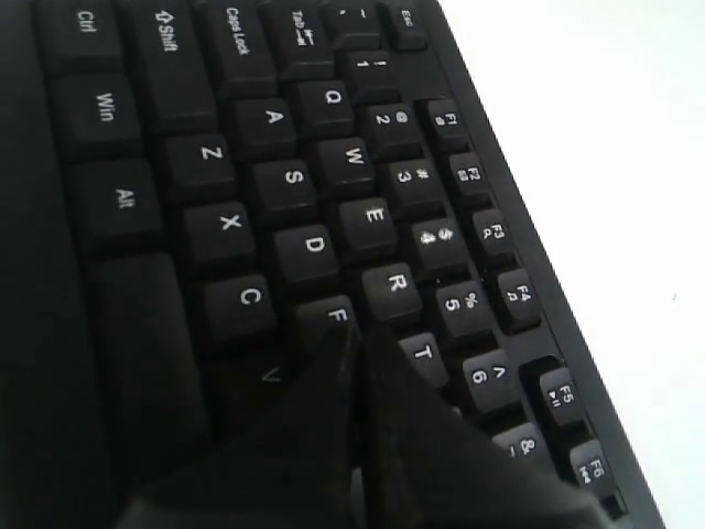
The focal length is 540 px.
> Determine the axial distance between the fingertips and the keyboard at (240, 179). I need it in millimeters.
around 33mm
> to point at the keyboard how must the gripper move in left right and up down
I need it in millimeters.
left by 29mm / up by 41mm
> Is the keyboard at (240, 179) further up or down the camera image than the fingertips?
up
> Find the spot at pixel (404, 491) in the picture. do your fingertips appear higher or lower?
higher
